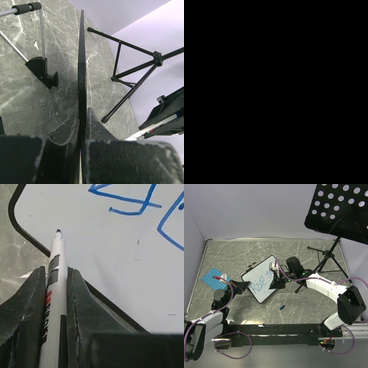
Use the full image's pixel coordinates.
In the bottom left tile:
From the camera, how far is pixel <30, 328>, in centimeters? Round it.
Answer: Around 9cm.
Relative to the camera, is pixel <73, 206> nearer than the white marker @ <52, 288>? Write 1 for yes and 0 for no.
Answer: 0
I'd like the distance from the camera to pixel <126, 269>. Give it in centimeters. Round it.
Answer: Pixel <126, 269> sits about 24cm away.
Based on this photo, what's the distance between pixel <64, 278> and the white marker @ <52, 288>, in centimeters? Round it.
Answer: About 1cm apart.
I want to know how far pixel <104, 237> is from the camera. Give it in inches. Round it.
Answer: Roughly 9in.
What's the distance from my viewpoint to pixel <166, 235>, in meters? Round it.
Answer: Close to 0.22m.
